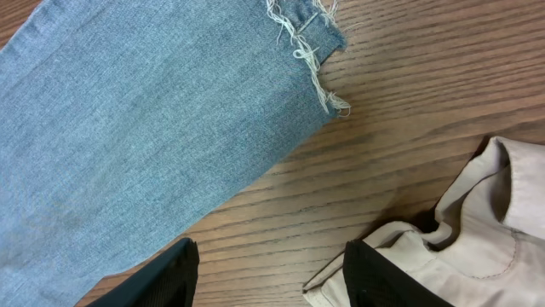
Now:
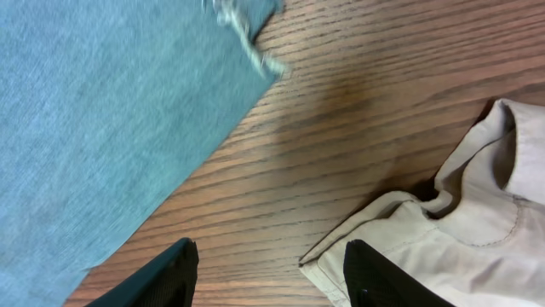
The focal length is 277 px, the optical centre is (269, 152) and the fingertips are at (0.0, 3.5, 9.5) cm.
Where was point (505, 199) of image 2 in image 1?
[503, 232]
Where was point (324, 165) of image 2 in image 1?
[328, 194]
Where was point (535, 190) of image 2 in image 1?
[531, 224]
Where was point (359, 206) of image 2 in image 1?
[362, 235]
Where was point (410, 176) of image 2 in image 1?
[411, 207]
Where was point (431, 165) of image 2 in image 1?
[431, 196]
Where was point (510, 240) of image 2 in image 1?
[509, 273]
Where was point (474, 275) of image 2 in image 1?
[476, 305]
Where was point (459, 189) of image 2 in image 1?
[458, 221]
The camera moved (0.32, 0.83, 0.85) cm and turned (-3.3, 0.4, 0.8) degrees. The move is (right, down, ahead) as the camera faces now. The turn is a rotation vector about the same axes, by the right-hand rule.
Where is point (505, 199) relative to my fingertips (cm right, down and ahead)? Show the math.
In image 1: (503, 232)
Lens distortion: small, but the point shifts too little to triangulate reliably
Estimated depth ≈ 13.8 cm
Right of the camera ≈ 11.9 cm
Down from the camera ≈ 2.4 cm
From the fingertips = (right, down, depth) − fingertips = (11.9, 2.4, 13.8) − (0.0, 3.5, 9.5) = (11.9, -1.1, 4.3) cm
Would closing now pinch that exact spot? no
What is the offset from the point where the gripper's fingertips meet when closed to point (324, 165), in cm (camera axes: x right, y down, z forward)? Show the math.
In image 1: (328, 194)
Lens distortion: small
Without the rotation = (328, 194) rotated by (3.3, -0.4, -0.8) degrees = (326, 177)
Parallax in y = 177 − 165 = 12 px
Pixels from centre = 177 − 152 = 25 px
Depth = (focal length × move down − pixels from centre × move ahead) / parallax = (277 × 0.83 − 25 × 0.85) / 12 = (229.91 − 21.25) / 12 = 208.66 / 12 = 17.4 cm
Right of the camera = (x − centre x) × depth / focal length = (324 − 269) × 17.4 / 277 = 3.5 cm
Down from the camera = (y − centre y) × depth / focal length = (165 − 152) × 17.4 / 277 = 0.8 cm
From the fingertips = (right, down, depth) − fingertips = (3.5, 0.8, 17.4) − (0.0, 3.5, 9.5) = (3.5, -2.7, 7.9) cm
Would closing now pinch that exact spot? no
